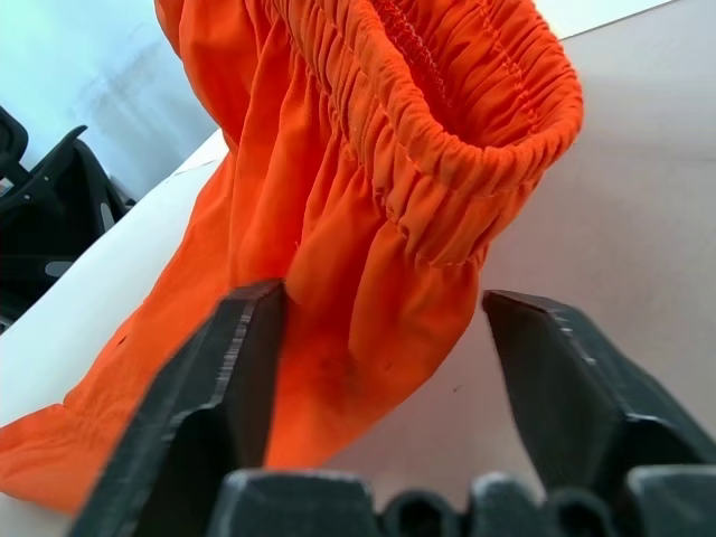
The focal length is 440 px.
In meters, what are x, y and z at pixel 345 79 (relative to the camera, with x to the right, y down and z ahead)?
(-0.001, -0.037, 0.088)

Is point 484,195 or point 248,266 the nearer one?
point 484,195

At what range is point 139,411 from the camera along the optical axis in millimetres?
63

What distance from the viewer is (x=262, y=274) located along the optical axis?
12.1cm

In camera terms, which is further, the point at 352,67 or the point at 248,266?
the point at 248,266

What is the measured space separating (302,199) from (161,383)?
64mm

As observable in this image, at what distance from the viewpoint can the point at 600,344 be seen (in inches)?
2.78

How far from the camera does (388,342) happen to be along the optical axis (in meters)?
0.095

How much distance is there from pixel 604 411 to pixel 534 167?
3.9cm

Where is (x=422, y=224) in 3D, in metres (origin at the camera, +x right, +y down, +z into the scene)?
(0.012, -0.007, 0.076)

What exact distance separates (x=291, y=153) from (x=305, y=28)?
0.030 meters

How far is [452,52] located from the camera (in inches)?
3.78

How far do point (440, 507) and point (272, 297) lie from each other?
4.9cm

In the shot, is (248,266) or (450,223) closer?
(450,223)

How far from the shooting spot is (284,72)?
0.127 metres

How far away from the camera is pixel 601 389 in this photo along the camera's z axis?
6.4 cm

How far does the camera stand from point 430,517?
2.37 inches

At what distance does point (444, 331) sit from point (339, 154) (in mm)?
45

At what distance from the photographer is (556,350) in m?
0.073

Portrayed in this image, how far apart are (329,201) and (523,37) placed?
0.052m

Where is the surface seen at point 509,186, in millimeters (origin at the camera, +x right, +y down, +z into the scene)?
(25, -13, 72)
